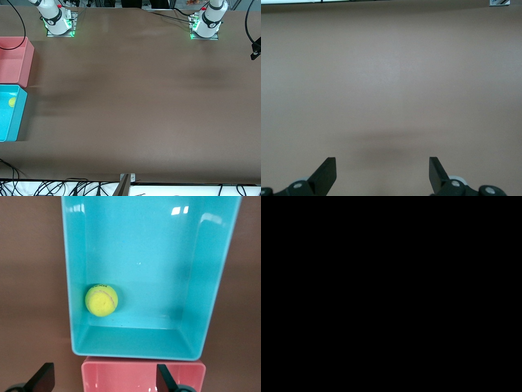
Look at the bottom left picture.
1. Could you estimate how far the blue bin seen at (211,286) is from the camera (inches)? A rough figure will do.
11in
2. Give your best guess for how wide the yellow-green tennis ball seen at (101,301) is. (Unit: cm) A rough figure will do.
6cm
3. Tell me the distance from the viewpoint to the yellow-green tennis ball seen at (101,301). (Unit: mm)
324mm
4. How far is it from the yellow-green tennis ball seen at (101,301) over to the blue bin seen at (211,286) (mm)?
188mm
